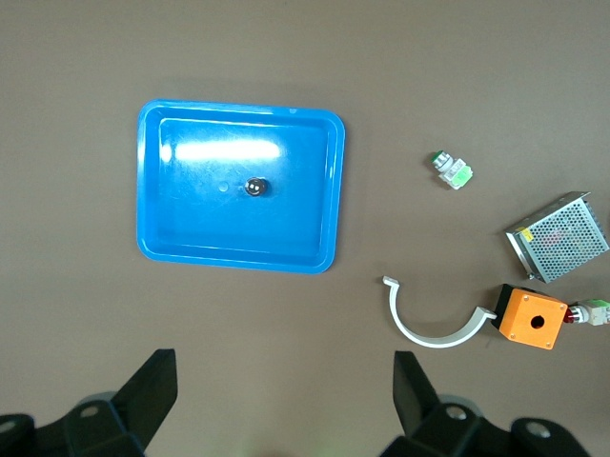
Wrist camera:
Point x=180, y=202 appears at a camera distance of 632 mm.
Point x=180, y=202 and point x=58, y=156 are 225 mm apart.
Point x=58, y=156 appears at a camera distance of 630 mm.
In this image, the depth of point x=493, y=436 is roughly 102 mm.
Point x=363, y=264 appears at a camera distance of 634 mm.
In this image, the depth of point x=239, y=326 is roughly 661 mm.
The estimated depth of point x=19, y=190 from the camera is 642 mm.
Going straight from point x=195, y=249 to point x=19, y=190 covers 329 mm.
